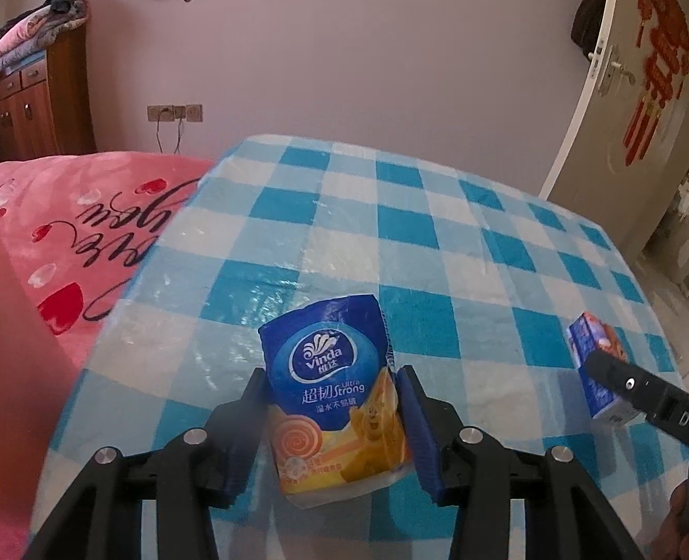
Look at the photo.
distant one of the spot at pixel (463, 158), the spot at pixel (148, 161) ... The spot at pixel (463, 158).
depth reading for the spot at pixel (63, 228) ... 36.1 cm.
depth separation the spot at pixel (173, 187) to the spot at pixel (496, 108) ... 64.7 cm.
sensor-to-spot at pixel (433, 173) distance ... 39.1 cm.
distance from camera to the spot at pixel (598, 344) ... 15.3 cm.
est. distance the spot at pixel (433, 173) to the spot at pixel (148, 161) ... 53.5 cm.
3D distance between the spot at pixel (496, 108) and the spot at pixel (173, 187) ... 128.4 cm.
